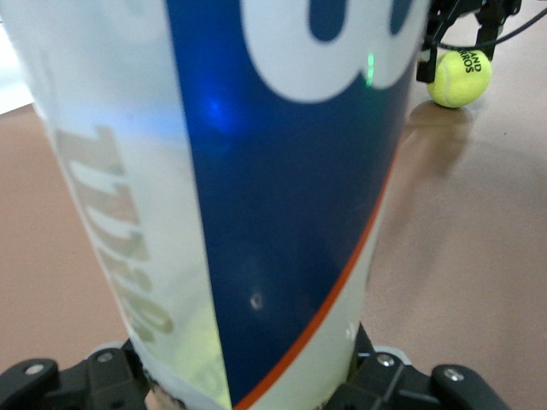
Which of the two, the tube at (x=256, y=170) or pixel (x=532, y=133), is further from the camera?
Pixel (x=532, y=133)
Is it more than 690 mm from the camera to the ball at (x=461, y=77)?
No
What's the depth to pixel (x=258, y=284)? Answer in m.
Roughly 0.067 m
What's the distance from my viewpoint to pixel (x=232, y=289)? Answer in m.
Roughly 0.066 m
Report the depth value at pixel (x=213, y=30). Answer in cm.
Roughly 4.8 cm
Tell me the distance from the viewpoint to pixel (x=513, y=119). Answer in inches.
Roughly 15.2 in
